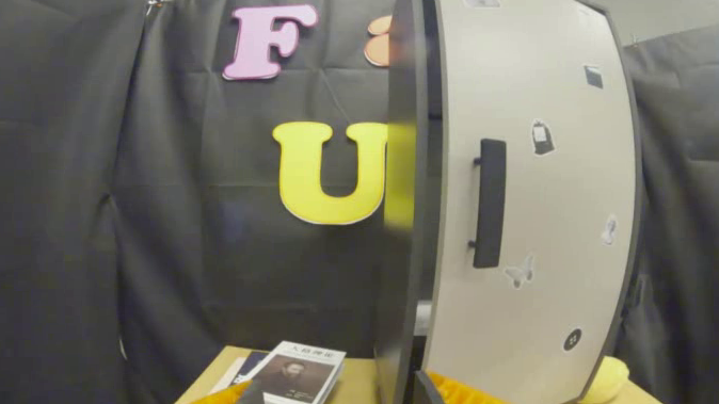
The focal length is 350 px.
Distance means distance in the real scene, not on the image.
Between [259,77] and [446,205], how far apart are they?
32.41 inches

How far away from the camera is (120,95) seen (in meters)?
0.818

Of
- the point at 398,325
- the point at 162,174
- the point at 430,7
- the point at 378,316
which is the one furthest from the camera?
the point at 162,174

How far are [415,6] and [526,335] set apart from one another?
0.568 m

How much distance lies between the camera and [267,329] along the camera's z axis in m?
0.926

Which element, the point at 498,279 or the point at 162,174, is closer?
the point at 498,279

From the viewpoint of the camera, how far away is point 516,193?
0.412 m

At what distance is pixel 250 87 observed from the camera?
37.38 inches

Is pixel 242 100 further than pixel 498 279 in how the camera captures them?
Yes

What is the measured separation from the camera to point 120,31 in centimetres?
77.8

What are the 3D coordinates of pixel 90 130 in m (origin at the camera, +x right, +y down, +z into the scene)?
(-0.757, -0.245, 0.726)

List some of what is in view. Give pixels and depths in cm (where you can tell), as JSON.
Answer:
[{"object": "black handle", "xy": [489, 203], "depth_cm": 39.9}, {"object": "dark cabinet", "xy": [400, 255]}]

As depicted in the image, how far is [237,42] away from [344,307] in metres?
1.007

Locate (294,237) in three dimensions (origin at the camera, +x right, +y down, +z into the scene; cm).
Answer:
(-17.8, 11.0, 92.5)

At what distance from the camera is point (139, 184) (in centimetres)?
84.8

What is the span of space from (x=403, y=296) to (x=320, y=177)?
554 millimetres

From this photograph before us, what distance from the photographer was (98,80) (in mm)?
735

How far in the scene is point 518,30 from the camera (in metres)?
0.411
